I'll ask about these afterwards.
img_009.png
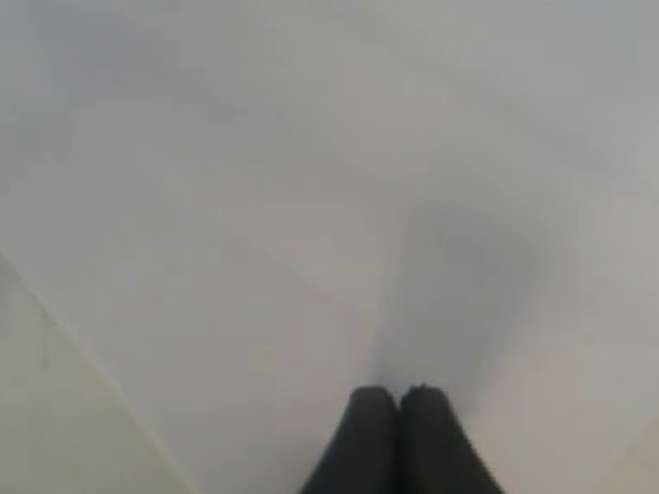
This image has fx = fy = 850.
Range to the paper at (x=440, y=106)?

14.3 centimeters.

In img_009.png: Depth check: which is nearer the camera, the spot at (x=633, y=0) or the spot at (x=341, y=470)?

The spot at (x=341, y=470).

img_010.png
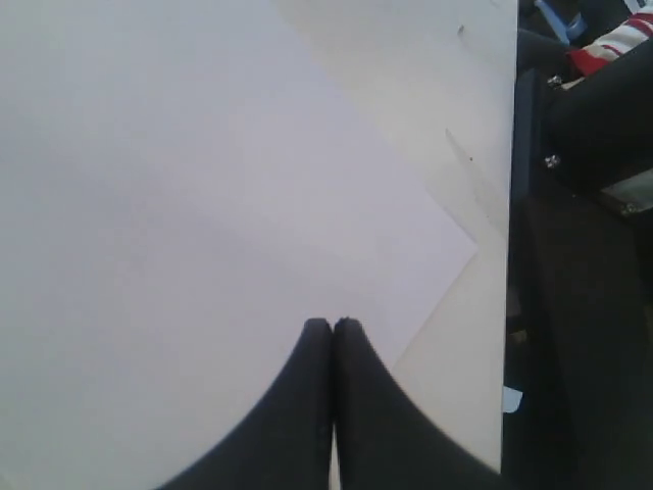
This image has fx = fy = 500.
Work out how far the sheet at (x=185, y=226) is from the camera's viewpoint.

19.9 centimeters.

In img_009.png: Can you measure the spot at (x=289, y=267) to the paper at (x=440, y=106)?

3.8 centimeters.

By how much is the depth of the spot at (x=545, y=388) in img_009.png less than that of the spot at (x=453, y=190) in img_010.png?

13.3 centimeters.

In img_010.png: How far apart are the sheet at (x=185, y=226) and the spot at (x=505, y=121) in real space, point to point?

21.8 centimeters.

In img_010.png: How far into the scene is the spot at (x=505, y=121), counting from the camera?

32.0 centimeters.

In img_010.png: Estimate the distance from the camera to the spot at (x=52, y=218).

17.7 centimeters.

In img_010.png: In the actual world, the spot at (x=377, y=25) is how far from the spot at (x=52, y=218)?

21.4 centimeters.

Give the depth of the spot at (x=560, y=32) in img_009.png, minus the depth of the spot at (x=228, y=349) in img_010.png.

-3.6 centimeters.

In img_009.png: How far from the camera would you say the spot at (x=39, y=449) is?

11.8 centimeters.

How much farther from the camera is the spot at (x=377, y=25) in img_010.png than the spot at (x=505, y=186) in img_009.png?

15.9 centimeters.

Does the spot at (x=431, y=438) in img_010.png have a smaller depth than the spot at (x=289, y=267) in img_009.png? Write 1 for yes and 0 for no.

1

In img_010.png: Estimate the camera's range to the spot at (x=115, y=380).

16.7 centimeters.

